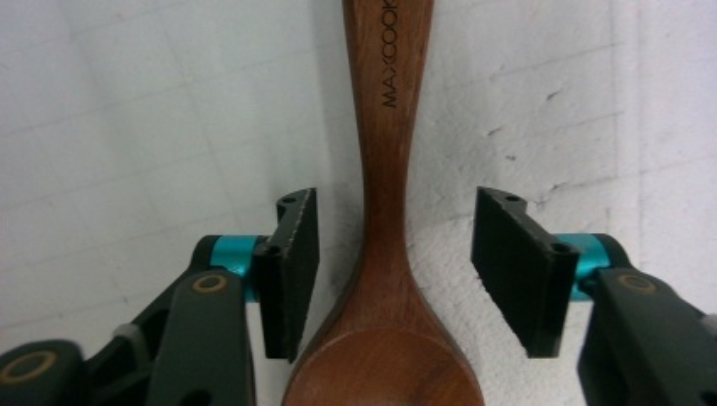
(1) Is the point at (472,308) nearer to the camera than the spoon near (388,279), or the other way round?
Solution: The spoon near (388,279) sits closer.
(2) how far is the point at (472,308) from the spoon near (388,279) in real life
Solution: Approximately 2.1 inches.
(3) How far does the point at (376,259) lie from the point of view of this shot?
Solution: I'd say 3.6 inches.
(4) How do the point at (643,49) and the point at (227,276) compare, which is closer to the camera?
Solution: I'd say the point at (227,276).
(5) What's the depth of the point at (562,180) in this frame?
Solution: It's 4.5 inches away.
